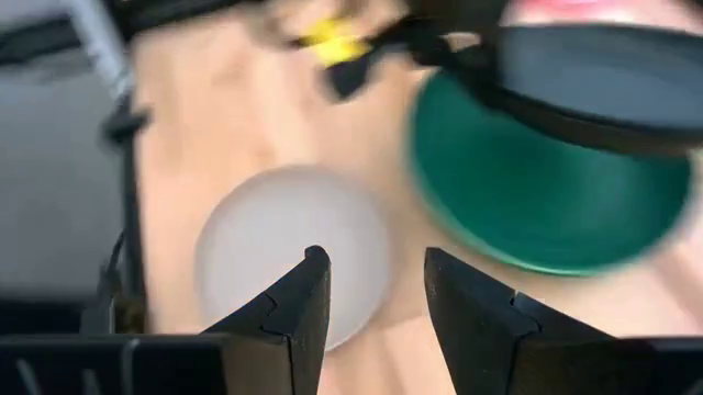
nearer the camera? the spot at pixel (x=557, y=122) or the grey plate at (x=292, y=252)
the spot at pixel (x=557, y=122)
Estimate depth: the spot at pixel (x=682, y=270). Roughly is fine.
12 inches
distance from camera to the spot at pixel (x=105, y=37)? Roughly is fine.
18 inches
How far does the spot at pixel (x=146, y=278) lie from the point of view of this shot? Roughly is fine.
14 inches
